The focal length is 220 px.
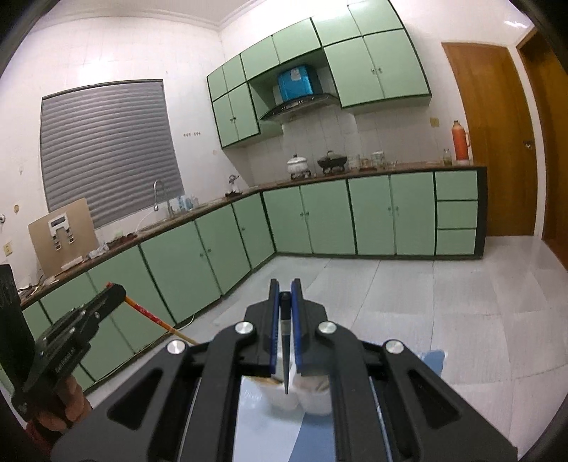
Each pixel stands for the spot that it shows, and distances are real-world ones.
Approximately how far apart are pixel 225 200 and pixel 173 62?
6.378 feet

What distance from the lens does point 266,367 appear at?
2.51 inches

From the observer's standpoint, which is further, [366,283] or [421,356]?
[366,283]

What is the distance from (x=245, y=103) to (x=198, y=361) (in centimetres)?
249.4

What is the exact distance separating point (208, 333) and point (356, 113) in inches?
91.25

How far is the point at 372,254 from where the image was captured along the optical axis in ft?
6.087

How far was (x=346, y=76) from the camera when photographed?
4.686 ft

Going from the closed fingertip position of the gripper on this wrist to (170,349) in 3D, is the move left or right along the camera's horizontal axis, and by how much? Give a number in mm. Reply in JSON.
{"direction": "left", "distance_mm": 42}

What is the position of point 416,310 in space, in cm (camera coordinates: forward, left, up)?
(112.1, -82.2, -48.7)

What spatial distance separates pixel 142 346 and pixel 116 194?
1.308m

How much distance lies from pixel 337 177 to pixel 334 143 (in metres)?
0.652

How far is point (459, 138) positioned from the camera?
1.168 metres

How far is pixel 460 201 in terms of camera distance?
4.084 ft

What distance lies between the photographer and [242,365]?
65 mm

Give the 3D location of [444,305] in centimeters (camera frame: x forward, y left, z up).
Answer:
(105.3, -101.7, -46.4)

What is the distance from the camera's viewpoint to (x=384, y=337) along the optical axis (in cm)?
102.8

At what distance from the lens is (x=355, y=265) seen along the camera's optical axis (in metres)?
1.876

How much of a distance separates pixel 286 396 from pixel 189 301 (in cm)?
145.7

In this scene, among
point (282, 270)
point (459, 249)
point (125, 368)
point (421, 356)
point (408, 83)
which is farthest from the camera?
point (282, 270)

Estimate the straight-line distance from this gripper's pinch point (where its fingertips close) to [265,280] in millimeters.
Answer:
1914

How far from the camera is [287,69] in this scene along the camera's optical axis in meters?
1.797

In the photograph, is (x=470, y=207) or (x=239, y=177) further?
(x=239, y=177)

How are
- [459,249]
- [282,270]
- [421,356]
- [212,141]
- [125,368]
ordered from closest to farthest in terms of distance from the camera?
[421,356] → [125,368] → [459,249] → [282,270] → [212,141]

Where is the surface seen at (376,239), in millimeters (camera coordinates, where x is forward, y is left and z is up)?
(1782, -794, -59)

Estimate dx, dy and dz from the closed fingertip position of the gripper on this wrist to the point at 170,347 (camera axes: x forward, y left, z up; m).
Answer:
(-0.066, 0.043, -0.005)

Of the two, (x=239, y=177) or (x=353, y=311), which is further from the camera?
(x=239, y=177)

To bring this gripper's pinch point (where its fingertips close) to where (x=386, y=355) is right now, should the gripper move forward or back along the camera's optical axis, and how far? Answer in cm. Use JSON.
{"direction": "back", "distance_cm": 6.8}
